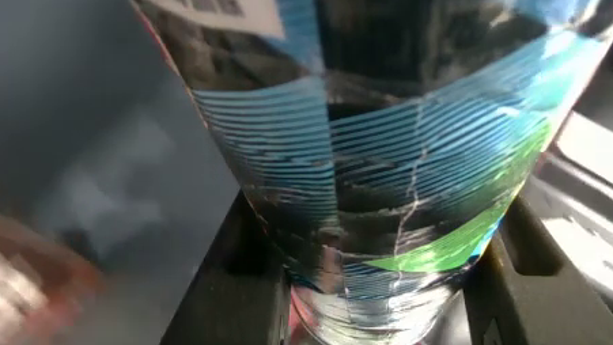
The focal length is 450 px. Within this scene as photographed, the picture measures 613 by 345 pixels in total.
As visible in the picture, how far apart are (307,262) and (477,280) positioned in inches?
1.50

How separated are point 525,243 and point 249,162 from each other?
0.197 feet

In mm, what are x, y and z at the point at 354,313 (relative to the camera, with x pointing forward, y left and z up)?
(96, -10, -31)

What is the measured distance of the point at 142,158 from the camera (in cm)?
26.1

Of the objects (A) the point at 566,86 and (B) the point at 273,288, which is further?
(B) the point at 273,288

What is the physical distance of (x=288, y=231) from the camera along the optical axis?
0.074m

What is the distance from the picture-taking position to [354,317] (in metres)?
0.098

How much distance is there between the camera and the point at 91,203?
248mm

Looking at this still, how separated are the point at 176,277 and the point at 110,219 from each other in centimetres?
4.8

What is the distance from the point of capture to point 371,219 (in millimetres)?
64

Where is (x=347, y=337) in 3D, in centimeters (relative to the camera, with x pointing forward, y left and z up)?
(11.2, -1.0, -4.2)

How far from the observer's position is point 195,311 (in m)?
0.078

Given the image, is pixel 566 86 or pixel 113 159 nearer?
pixel 566 86

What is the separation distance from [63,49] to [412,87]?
1.015ft

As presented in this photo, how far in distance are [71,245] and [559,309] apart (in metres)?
0.237

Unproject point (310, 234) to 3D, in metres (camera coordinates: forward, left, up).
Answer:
(0.072, -0.001, -0.010)

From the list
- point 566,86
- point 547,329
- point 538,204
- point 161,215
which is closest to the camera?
point 566,86

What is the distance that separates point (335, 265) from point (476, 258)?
2.9 centimetres

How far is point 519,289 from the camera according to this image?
0.077 m

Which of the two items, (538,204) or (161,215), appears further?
(538,204)

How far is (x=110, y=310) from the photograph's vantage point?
0.232 metres

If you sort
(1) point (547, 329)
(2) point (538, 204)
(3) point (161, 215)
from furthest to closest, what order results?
1. (2) point (538, 204)
2. (3) point (161, 215)
3. (1) point (547, 329)

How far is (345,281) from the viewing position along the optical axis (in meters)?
0.084
